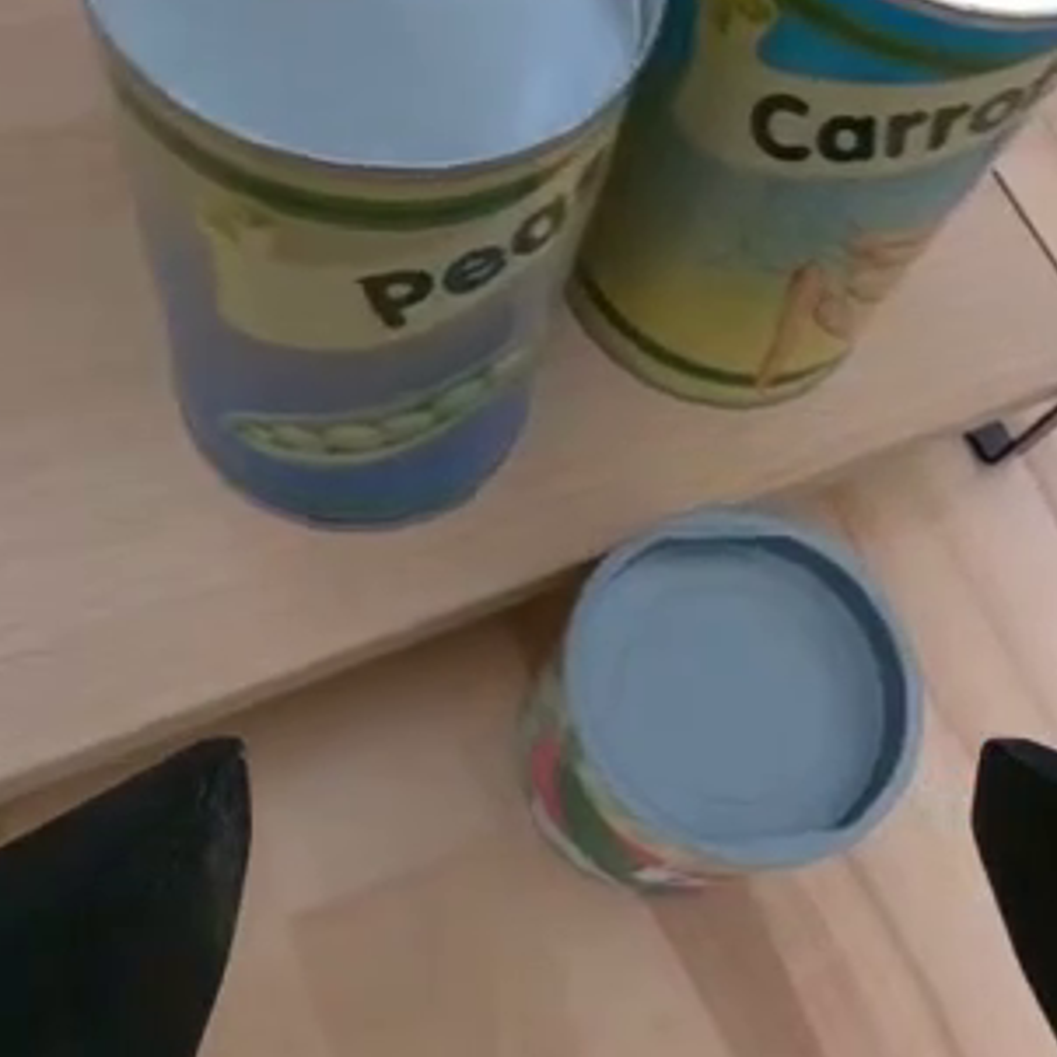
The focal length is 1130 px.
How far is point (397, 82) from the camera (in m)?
0.124
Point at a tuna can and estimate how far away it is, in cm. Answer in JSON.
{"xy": [722, 712], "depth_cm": 19.8}
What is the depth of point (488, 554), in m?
0.211
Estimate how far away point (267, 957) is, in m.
0.218
